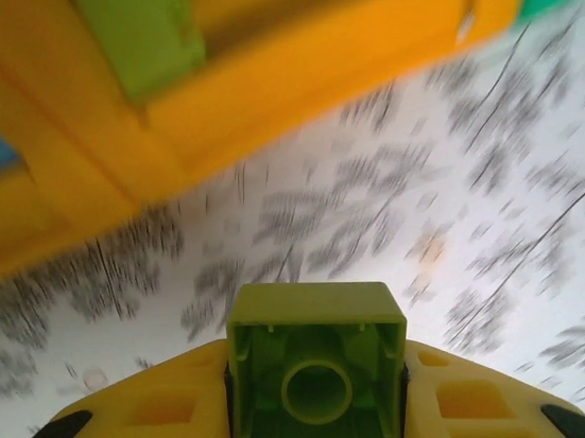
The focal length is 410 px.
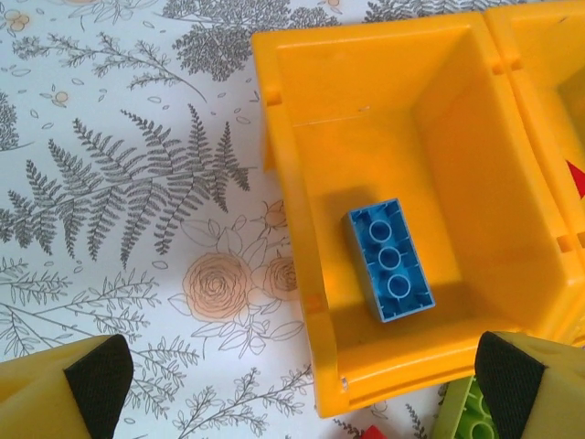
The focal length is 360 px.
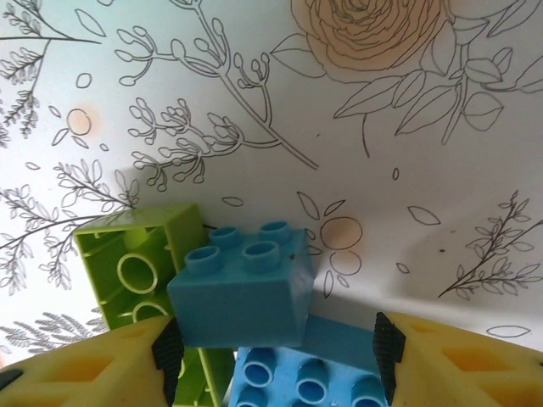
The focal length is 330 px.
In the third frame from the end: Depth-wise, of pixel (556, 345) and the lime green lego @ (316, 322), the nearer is the lime green lego @ (316, 322).
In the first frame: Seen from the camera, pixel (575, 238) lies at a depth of 15.2 cm.
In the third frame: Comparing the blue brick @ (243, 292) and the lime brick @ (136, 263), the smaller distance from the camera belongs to the blue brick.
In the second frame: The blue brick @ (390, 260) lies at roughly 20.5 cm from the camera.
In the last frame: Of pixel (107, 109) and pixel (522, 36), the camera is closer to pixel (522, 36).
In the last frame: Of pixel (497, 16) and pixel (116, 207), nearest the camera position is pixel (497, 16).
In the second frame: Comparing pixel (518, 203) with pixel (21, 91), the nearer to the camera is pixel (518, 203).
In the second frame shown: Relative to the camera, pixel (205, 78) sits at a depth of 24.3 cm.
